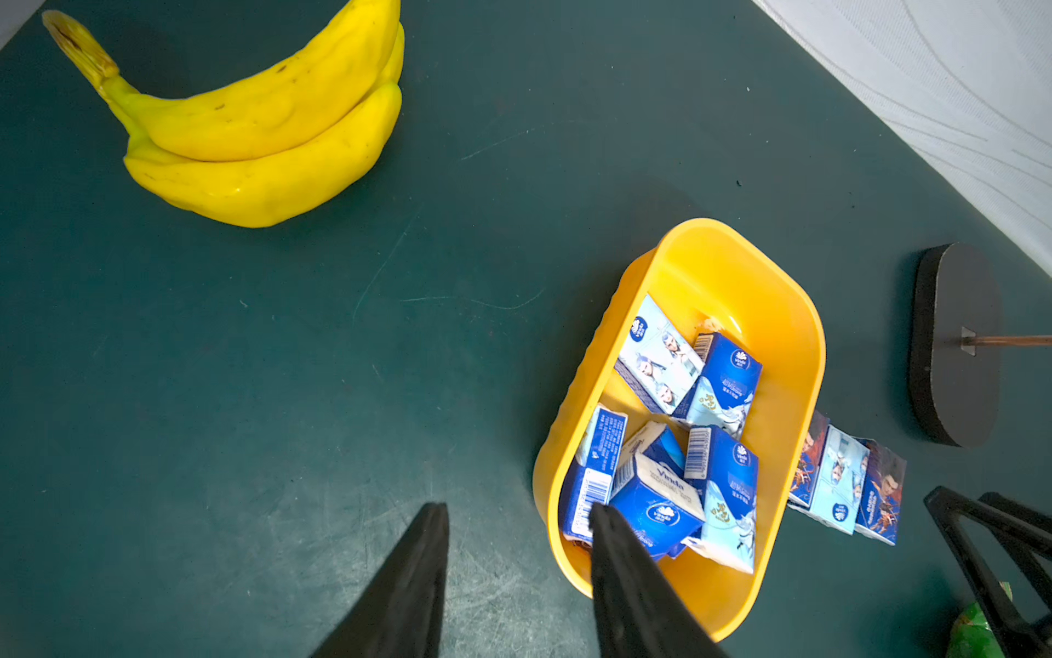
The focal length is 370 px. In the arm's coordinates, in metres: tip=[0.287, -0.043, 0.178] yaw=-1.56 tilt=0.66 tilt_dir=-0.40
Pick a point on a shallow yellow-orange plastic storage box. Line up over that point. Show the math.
Shallow yellow-orange plastic storage box: pixel (707, 275)
Spot straight below the gripper: (449, 431)
Offset right in the image ≈ 0.206 m
Offset up in the image ≈ 0.111 m
Image right, in the arm's axes = (cos(yaw), sin(yaw)) = (cos(-1.56), sin(-1.56)) = (0.011, -1.000)
Image up, in the arm's axes = (-sin(yaw), cos(yaw)) = (1.000, 0.011)
Move = offset right * image right + offset up * image up = 0.206 * (0.011, -1.000) + 0.111 * (1.000, 0.011) = (0.113, -0.205) m
New position = tip + move = (0.287, -0.043) + (0.113, -0.205) = (0.400, -0.248) m
Distance to move = sqrt(0.113^2 + (-0.205)^2) = 0.234 m
Lined up before the move (within 0.02 m)? 0.234 >= 0.02, so no
